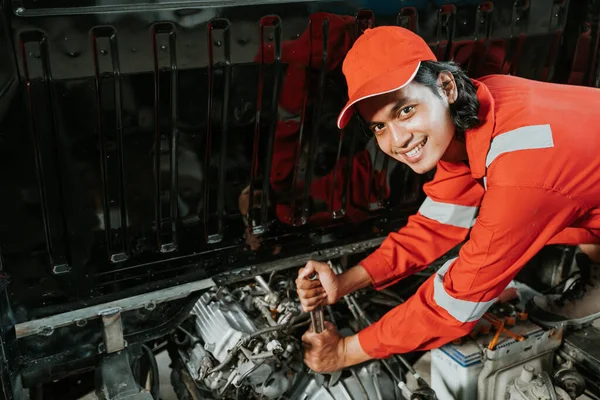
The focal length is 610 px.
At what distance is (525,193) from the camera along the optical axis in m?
1.71

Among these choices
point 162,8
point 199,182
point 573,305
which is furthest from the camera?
point 573,305

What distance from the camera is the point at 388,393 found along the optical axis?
222 cm

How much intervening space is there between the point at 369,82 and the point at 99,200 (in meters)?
0.88

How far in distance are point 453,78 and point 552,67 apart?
2.90 feet

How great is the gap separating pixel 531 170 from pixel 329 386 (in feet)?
3.38

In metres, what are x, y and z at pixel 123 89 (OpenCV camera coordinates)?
(-0.49, -0.31, 1.71)

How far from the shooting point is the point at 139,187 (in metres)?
1.90

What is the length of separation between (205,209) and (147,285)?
0.32 meters

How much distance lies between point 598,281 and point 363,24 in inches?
54.8

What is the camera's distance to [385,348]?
2.05m

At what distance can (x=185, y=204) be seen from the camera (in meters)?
2.01

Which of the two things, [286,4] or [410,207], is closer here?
[286,4]

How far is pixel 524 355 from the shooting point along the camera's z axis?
88.2 inches

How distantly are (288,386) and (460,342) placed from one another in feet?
2.09

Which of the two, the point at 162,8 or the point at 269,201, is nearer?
the point at 162,8

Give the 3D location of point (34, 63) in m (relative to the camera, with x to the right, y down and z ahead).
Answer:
(-0.68, -0.35, 1.57)

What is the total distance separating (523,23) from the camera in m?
2.27

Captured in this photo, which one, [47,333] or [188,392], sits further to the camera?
[188,392]

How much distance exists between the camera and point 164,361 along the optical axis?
3168mm

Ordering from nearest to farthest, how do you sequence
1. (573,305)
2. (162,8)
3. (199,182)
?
(162,8) → (199,182) → (573,305)

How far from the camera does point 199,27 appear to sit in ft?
5.63

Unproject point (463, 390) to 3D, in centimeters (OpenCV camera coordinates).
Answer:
(58, 68, 218)
